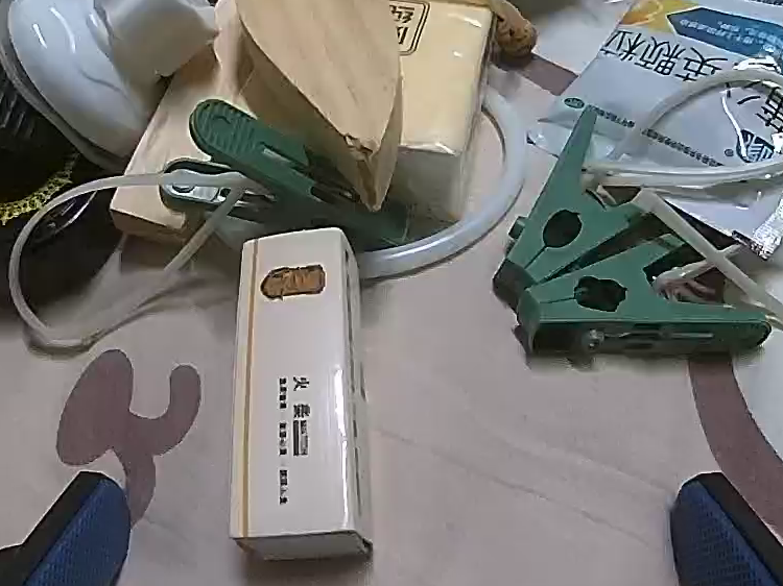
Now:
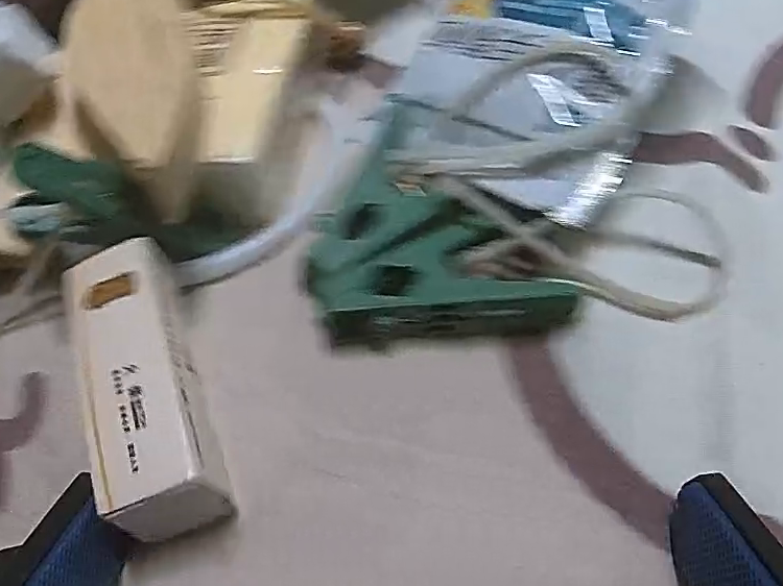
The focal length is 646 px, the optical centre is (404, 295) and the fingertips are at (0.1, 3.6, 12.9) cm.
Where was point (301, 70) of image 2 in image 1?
[484, 61]
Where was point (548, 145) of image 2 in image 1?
[742, 171]
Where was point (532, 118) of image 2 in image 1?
[724, 142]
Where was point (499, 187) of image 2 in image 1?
[689, 207]
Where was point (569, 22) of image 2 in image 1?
[751, 50]
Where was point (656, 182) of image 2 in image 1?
out of view
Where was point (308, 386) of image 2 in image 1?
[505, 399]
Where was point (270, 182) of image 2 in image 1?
[464, 177]
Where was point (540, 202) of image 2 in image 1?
[728, 227]
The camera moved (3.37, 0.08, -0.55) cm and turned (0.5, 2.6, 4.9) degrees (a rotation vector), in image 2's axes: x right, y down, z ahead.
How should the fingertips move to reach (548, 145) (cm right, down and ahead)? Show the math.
Same point in image 1: (742, 171)
Lens distortion: too large to triangulate
Estimated depth ≈ 13.7 cm
Right of the camera ≈ 3.2 cm
Down from the camera ≈ -3.3 cm
Offset = (right, down, depth) - fingertips = (3.2, -3.3, 13.7) - (0.1, 3.6, 12.9) = (3.1, -6.9, 0.8) cm
Between the fingers? no
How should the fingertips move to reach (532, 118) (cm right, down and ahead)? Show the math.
Same point in image 1: (724, 142)
Lens distortion: too large to triangulate
Estimated depth ≈ 14.1 cm
Right of the camera ≈ 2.9 cm
Down from the camera ≈ -4.0 cm
Offset = (right, down, depth) - fingertips = (2.9, -4.0, 14.1) - (0.1, 3.6, 12.9) = (2.8, -7.6, 1.2) cm
Between the fingers? no
